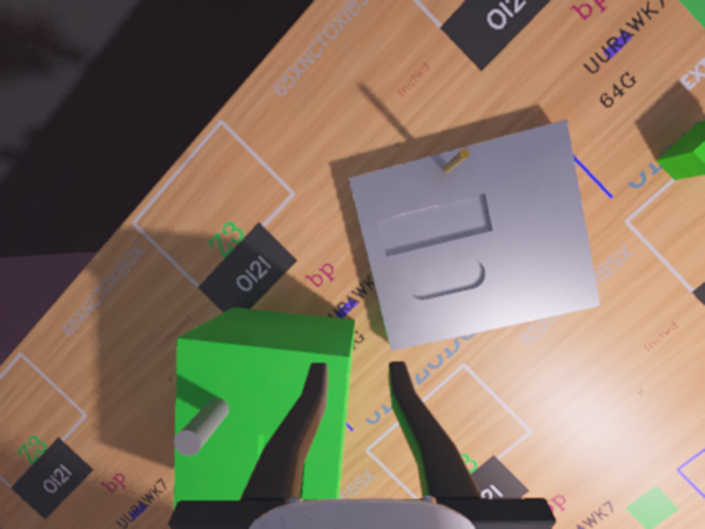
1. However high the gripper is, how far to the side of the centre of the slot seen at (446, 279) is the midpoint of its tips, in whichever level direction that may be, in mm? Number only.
73
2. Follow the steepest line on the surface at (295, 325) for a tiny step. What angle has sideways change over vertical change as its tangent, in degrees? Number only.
0
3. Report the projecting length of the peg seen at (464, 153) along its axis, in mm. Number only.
43
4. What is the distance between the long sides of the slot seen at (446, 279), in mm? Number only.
25
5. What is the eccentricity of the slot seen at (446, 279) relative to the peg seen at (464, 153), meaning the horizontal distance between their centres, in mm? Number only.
89
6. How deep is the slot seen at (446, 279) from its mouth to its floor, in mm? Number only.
3
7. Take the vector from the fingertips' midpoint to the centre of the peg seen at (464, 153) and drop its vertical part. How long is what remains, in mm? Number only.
132
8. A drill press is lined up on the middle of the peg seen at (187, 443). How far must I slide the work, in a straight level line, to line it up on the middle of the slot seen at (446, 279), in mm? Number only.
181
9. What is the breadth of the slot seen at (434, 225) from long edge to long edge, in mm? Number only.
30
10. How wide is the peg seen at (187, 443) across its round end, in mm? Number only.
15
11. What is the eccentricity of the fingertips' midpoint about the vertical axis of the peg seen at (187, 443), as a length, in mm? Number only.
108
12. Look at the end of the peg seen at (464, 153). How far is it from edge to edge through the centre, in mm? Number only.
6
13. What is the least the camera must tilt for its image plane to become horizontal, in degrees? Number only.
7
